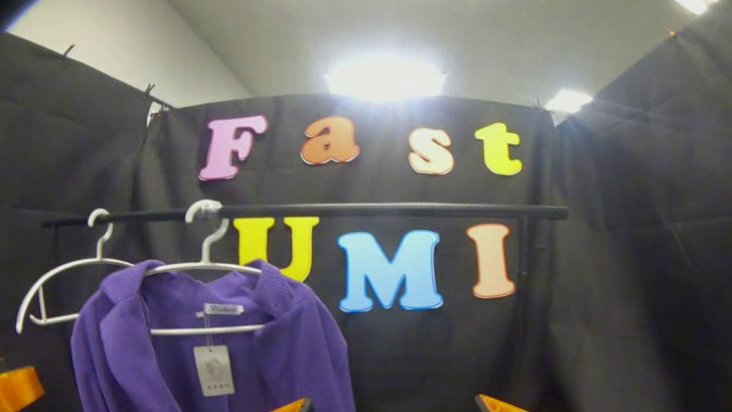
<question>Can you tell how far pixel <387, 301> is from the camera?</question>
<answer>The depth is 1.12 m.</answer>
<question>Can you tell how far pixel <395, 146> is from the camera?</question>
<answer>The depth is 1.37 m.</answer>
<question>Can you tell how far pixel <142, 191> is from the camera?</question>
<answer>The depth is 1.35 m.</answer>
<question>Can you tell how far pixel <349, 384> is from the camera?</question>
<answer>The depth is 0.46 m.</answer>
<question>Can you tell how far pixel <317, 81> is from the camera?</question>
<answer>The depth is 3.31 m.</answer>
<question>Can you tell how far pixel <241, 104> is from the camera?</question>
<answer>The depth is 1.49 m.</answer>
